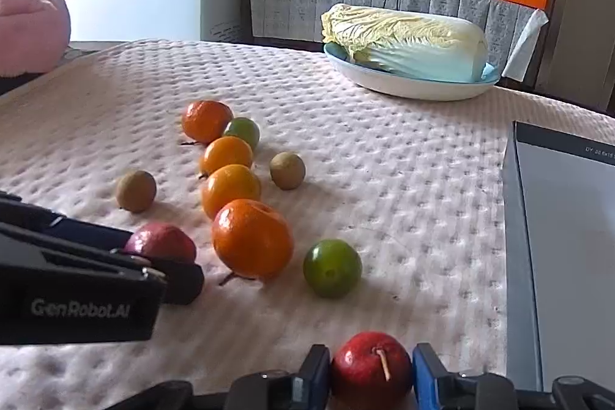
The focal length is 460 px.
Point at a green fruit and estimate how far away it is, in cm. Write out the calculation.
Pixel: (331, 267)
Edges: (311, 248), (352, 288)
Apparent size = sqrt((352 - 311)**2 + (288 - 248)**2) = 57 px
Physical size ~ 2.6 cm
Distance = focal length * physical size / apparent size = 460 * 2.6 / 57 = 21.0 cm
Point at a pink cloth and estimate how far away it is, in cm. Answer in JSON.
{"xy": [16, 37], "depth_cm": 34.9}
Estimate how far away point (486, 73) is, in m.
0.48
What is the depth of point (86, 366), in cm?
15.4
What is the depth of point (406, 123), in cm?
39.6
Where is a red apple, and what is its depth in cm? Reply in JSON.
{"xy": [372, 366], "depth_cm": 13.0}
